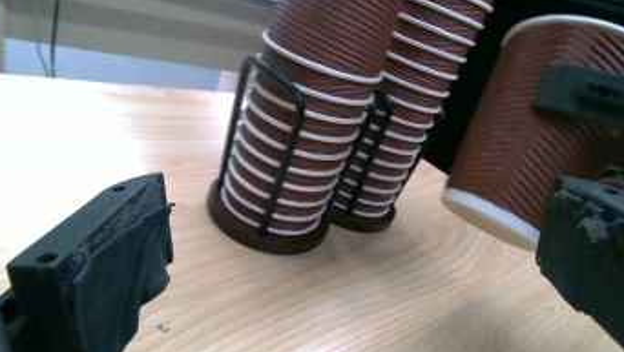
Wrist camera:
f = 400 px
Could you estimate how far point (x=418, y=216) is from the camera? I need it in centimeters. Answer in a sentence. Point (x=418, y=216) has a depth from the camera of 44.8 centimeters.
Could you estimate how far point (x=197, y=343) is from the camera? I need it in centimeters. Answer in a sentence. Point (x=197, y=343) has a depth from the camera of 21.6 centimeters.
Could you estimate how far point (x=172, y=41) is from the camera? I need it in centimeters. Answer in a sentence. Point (x=172, y=41) has a depth from the camera of 164.1 centimeters.
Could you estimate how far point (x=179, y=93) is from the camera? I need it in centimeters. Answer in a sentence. Point (x=179, y=93) has a depth from the camera of 52.2 centimeters.
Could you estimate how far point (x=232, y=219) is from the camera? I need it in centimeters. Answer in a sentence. Point (x=232, y=219) has a depth from the camera of 30.2 centimeters.
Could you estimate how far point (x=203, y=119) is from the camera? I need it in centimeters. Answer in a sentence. Point (x=203, y=119) has a depth from the camera of 47.5 centimeters.
